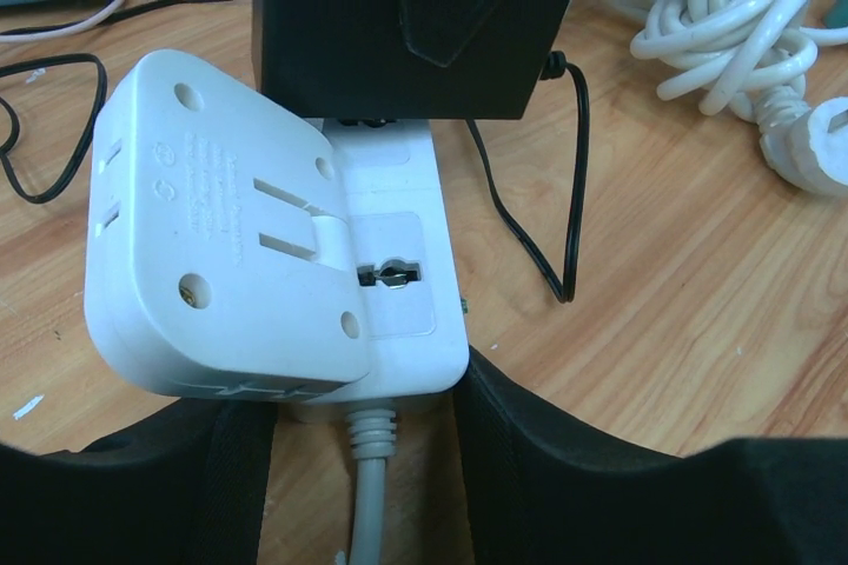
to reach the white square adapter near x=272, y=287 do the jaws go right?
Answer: No
